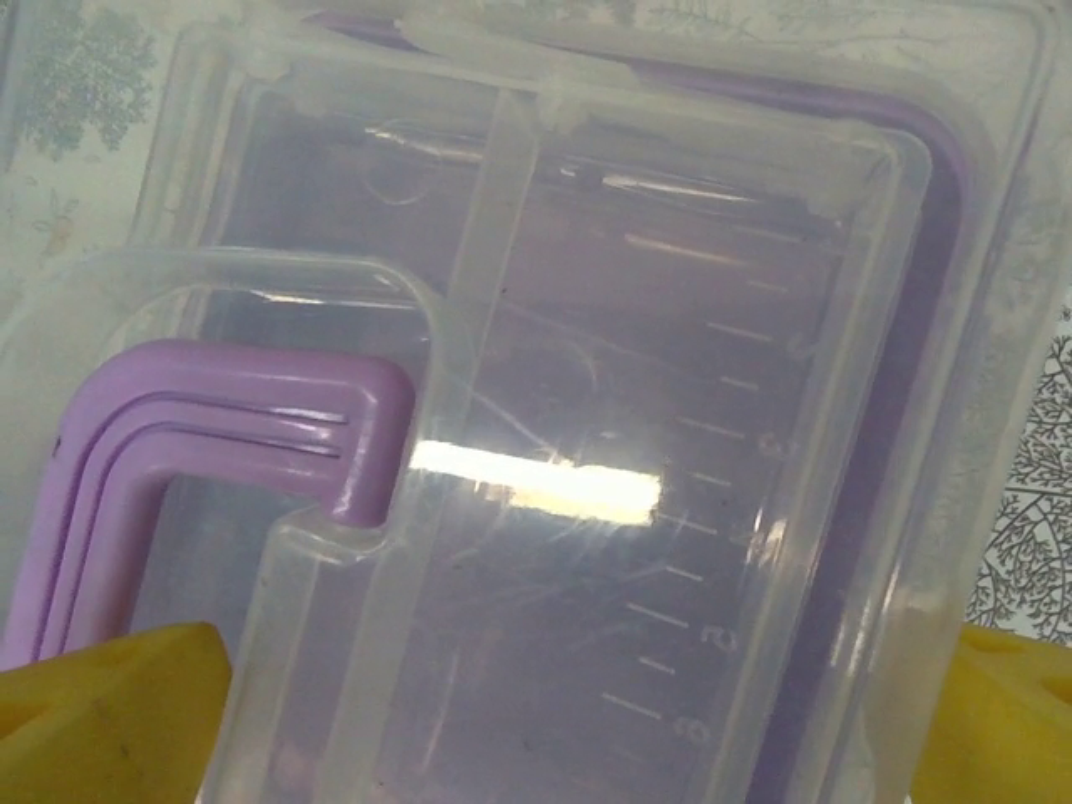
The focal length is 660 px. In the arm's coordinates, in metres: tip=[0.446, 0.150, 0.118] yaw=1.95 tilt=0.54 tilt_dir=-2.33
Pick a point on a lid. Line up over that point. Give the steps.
Lid: at (340, 196)
Going straight down, the gripper lands at: (629, 540)
Gap right in the image: about -0.091 m
Gap up in the image: about 0.110 m
Image right, in the arm's axes = (cos(yaw), sin(yaw)) = (cos(1.95), sin(1.95)) = (-0.370, 0.929)
Image up, in the arm's axes = (-sin(yaw), cos(yaw)) = (-0.929, -0.370)
Move = gap right * image right + gap up * image up = -0.091 * (-0.370, 0.929) + 0.110 * (-0.929, -0.370) = (-0.069, -0.125) m
New position = tip + move = (0.446, 0.150) + (-0.069, -0.125) = (0.377, 0.025) m
Distance to move = sqrt((-0.069)^2 + (-0.125)^2) = 0.143 m
Lined up to begin with (within 0.02 m)? 0.143 >= 0.02, so no
